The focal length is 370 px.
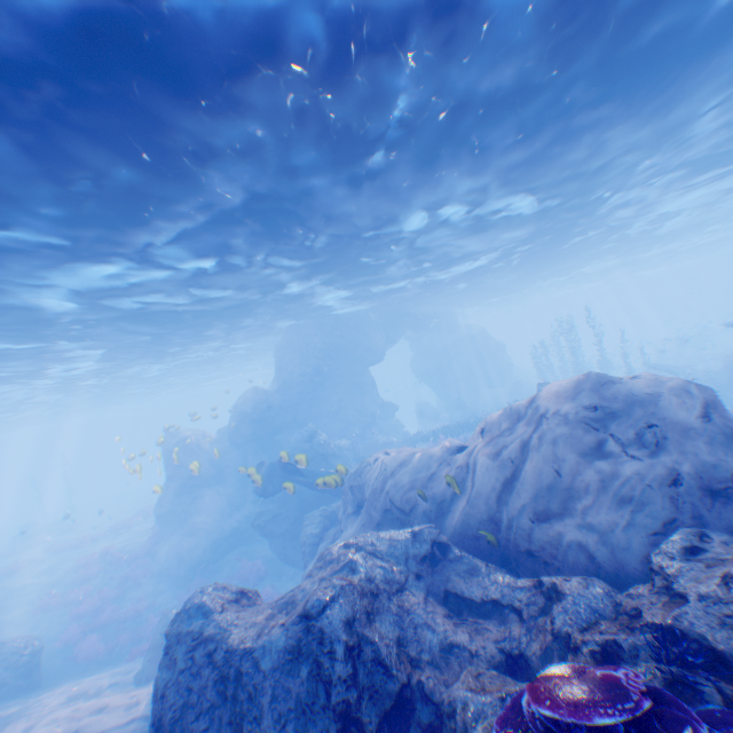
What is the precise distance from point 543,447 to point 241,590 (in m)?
6.74

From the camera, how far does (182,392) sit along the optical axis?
58594mm

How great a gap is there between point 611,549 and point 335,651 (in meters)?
4.41

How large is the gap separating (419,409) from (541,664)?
3725cm

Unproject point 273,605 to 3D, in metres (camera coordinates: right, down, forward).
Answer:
(-1.69, 4.33, 6.64)

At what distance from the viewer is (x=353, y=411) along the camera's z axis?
3012 centimetres

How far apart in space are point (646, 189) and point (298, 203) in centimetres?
1843

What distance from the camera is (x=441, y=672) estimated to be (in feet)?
16.7

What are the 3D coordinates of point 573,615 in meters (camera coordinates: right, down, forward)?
(2.64, 3.18, 4.67)

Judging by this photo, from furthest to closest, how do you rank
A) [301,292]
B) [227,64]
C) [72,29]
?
[301,292] → [227,64] → [72,29]

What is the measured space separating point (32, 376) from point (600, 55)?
3267 centimetres

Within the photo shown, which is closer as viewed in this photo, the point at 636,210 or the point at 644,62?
the point at 644,62

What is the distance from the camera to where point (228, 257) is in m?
14.0

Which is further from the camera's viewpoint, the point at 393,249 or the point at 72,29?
the point at 393,249

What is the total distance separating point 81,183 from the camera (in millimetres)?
8320

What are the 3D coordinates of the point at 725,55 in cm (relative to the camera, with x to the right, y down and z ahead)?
(950, -823, 970)

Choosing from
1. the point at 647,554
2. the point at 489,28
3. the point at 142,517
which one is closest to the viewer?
the point at 647,554

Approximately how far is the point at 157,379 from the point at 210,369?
5.32m

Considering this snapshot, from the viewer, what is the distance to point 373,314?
3341 cm

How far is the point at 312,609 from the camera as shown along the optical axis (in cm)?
545

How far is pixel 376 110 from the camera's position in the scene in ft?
27.6

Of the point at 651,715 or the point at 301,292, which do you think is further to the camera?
the point at 301,292

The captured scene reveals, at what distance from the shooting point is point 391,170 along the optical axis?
11.0m
